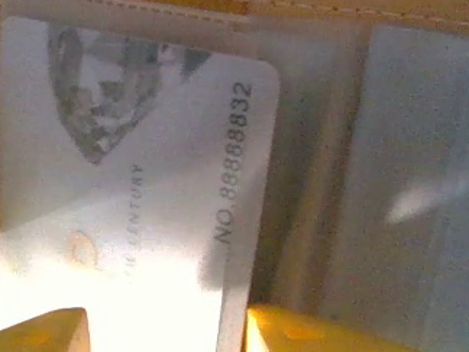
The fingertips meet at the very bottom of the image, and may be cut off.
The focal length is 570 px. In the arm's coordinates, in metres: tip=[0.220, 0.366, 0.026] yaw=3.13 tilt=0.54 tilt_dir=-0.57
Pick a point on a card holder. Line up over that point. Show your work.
Card holder: at (439, 218)
Spot straight below the gripper: (178, 321)
Error right in the picture ≈ 0.039 m
Error up in the picture ≈ 0.022 m
Picture right, in the arm's axes = (cos(yaw), sin(yaw)) = (cos(3.13), sin(3.13)) = (-1.000, 0.012)
Picture up, in the arm's axes = (-sin(yaw), cos(yaw)) = (-0.012, -1.000)
Move = error right · picture right + error up · picture up = 0.039 · (-1.000, 0.012) + 0.022 · (-0.012, -1.000) = (-0.039, -0.022) m
New position = tip + move = (0.220, 0.366) + (-0.039, -0.022) = (0.181, 0.344) m
Distance to move = √((-0.039)² + (-0.022)²) = 0.045 m
Lined up before the move (within 0.02 m)? 0.045 ≥ 0.02, so no
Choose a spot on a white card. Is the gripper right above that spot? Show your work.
White card: at (133, 145)
Spot straight below the gripper: (178, 321)
Error right in the picture ≈ -0.008 m
Error up in the picture ≈ 0.031 m
Picture right, in the arm's axes = (cos(yaw), sin(yaw)) = (cos(3.13), sin(3.13)) = (-1.000, 0.012)
Picture up, in the arm's axes = (-sin(yaw), cos(yaw)) = (-0.012, -1.000)
Move = error right · picture right + error up · picture up = -0.008 · (-1.000, 0.012) + 0.031 · (-0.012, -1.000) = (0.008, -0.031) m
New position = tip + move = (0.220, 0.366) + (0.008, -0.031) = (0.228, 0.335) m
Distance to move = √(0.008² + (-0.031)²) = 0.032 m
Lined up (within 0.02 m)? 0.032 ≥ 0.02, so no
